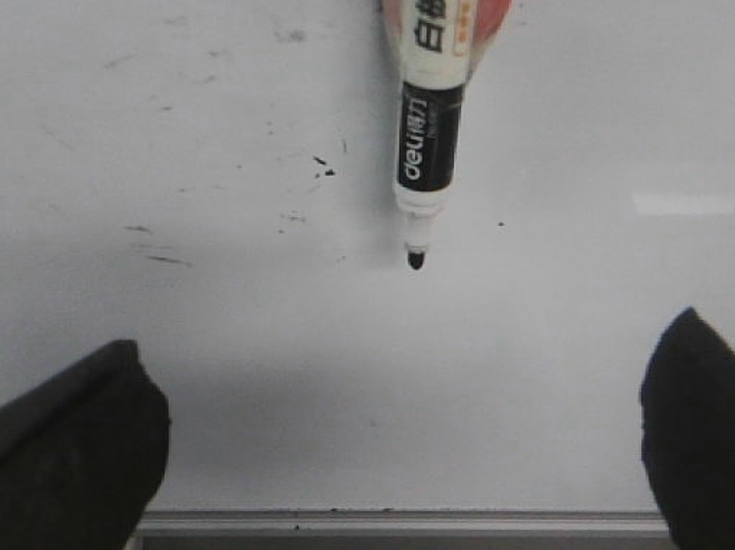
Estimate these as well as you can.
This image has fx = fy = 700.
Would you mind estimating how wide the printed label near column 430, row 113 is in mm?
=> 14 mm
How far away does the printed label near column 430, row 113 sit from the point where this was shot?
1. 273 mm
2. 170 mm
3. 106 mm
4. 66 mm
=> 2
